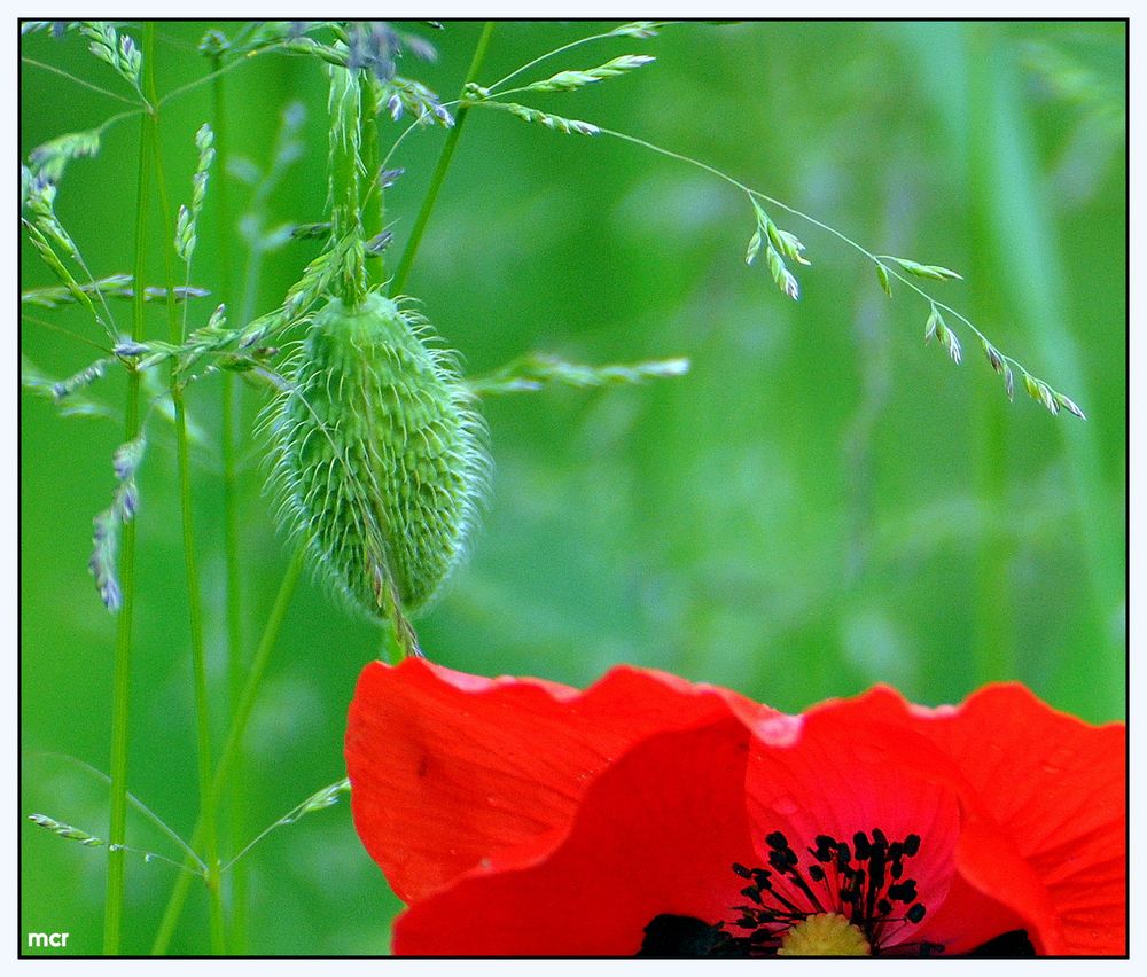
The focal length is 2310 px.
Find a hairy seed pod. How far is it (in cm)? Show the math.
Location: (379, 454)
Edge pixels: (367, 296), (388, 617)
Span in pixels = √((388 - 367)² + (617 - 296)²) = 322 px
Physical span ≈ 2.4 cm
Distance = focal length × physical span / span in pixels = 2310 × 2.4 / 322 = 17.2 cm
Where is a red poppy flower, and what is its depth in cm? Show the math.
Location: (731, 820)
Edge pixels: (352, 797), (1121, 843)
Span in pixels = √((1121 - 352)² + (843 - 797)²) = 770 px
Physical span ≈ 5.2 cm
Distance = focal length × physical span / span in pixels = 2310 × 5.2 / 770 = 15.6 cm
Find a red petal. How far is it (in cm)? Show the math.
Location: (491, 759)
Edge pixels: (353, 800), (759, 708)
Span in pixels = √((759 - 353)² + (800 - 708)²) = 416 px
Physical span ≈ 2.8 cm
Distance = focal length × physical span / span in pixels = 2310 × 2.8 / 416 = 15.5 cm
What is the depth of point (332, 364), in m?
0.170
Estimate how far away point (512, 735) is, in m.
0.156
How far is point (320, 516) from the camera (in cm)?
17.3
